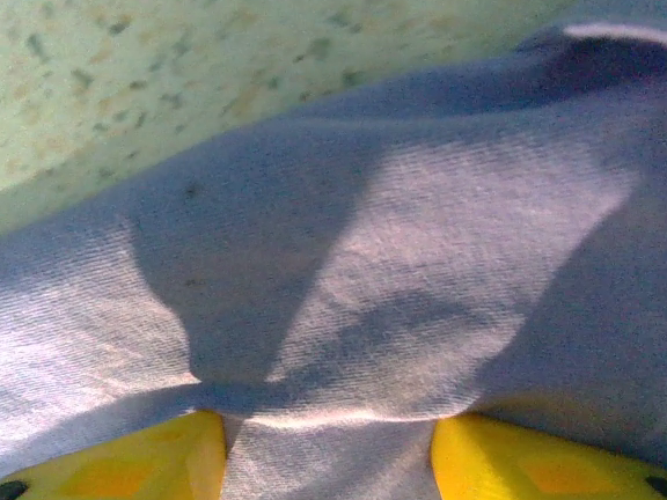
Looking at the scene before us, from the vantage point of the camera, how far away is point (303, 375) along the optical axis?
0.09 metres

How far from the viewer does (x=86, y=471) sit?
0.07 meters

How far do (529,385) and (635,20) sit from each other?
6.2cm

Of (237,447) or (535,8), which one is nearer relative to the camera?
(535,8)

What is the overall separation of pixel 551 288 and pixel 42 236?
94 mm

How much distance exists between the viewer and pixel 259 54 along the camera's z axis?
0.07 metres

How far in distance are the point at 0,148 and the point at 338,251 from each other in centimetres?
6.4

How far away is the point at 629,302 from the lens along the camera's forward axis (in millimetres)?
81

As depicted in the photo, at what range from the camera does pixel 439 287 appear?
8.2 centimetres

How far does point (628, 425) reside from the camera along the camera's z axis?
0.272 ft

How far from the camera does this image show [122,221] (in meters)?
0.08

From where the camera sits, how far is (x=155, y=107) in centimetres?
7.7

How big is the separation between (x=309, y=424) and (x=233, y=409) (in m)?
0.02

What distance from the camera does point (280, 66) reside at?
0.07 metres

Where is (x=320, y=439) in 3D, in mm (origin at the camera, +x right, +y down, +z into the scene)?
(-3, 39, 93)

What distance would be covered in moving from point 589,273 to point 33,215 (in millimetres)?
103

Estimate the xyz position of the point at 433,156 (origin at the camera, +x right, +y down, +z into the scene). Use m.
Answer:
(0.017, -0.015, 0.076)

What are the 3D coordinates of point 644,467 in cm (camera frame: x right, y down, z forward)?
(4.6, 3.2, 6.6)

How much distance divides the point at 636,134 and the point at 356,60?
48mm

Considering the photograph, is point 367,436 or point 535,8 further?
point 367,436

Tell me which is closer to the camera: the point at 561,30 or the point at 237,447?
the point at 561,30
